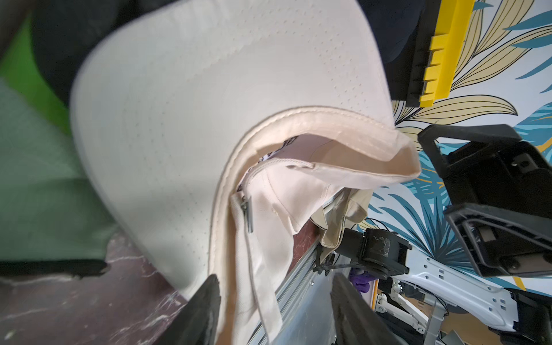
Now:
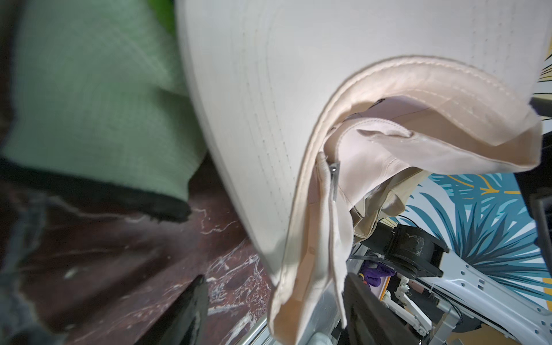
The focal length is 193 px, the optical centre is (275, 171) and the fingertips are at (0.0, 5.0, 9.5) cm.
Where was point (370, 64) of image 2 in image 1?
[265, 118]
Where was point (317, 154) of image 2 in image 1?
[229, 196]
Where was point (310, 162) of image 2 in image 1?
[222, 203]
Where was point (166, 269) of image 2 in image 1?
[109, 316]
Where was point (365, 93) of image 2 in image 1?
[266, 139]
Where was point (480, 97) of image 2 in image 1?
[359, 129]
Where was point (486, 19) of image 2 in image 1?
[340, 78]
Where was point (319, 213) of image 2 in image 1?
[235, 246]
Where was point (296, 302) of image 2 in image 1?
[228, 330]
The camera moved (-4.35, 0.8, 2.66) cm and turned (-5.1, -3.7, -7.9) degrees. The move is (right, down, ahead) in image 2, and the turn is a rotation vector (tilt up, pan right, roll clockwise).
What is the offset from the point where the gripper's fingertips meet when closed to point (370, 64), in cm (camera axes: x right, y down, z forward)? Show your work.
Same point in image 1: (265, 118)
Lens distortion: small
Corrected for the turn = (265, 118) rotated by (5.1, 3.7, 7.9) degrees = (286, 99)
Parallax in x = 286 - 370 = -84 px
Pixels from centre = 286 - 275 = 11 px
Depth = (focal length * move right - pixels from centre * move ahead) / parallax = (193 * (-4.35) - 11 * 2.66) / (-84) = (-839.55 - 29.26) / (-84) = -868.81 / (-84) = 10.3 cm
Right of the camera: about 5.1 cm
Down from the camera: about -5.4 cm
From the fingertips = (right, down, depth) - fingertips = (5.1, -5.4, 10.3) - (0.0, 5.0, 9.5) = (5.1, -10.4, 0.8) cm
Between the fingers? no
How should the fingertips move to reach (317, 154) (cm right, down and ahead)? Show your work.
Same point in image 1: (229, 196)
Lens distortion: small
Corrected for the turn = (229, 196) rotated by (5.1, 3.7, 7.9) degrees = (240, 173)
Parallax in x = 240 - 317 = -77 px
Pixels from centre = 240 - 275 = -35 px
Depth = (focal length * move right - pixels from centre * move ahead) / parallax = (193 * (-4.35) - (-35) * 2.66) / (-77) = (-839.55 - (-93.1)) / (-77) = -746.45 / (-77) = 9.7 cm
Right of the camera = (x - centre x) * depth / focal length = (317 - 275) * 9.7 / 193 = 2.1 cm
Down from the camera = (y - centre y) * depth / focal length = (154 - 171) * 9.7 / 193 = -0.9 cm
From the fingertips = (right, down, depth) - fingertips = (2.1, -0.9, 9.7) - (0.0, 5.0, 9.5) = (2.1, -5.9, 0.2) cm
Between the fingers? no
